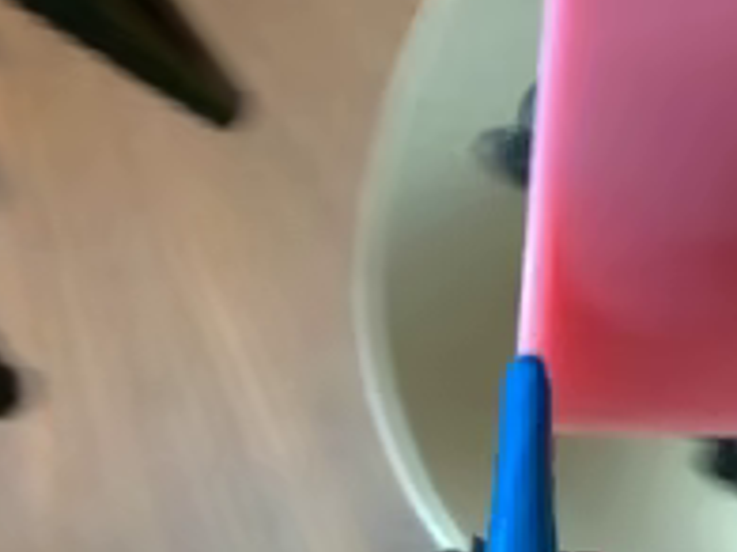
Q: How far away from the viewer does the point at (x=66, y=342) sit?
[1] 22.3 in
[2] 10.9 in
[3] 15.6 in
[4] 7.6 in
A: [1]
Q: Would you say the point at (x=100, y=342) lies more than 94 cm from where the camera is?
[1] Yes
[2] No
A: [2]
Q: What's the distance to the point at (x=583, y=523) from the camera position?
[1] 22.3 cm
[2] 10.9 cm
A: [1]
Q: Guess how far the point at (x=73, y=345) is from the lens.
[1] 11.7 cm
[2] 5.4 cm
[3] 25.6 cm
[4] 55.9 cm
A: [4]
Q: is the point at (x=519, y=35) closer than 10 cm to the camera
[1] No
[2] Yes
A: [1]
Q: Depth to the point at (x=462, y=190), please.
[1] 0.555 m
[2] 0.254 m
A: [2]
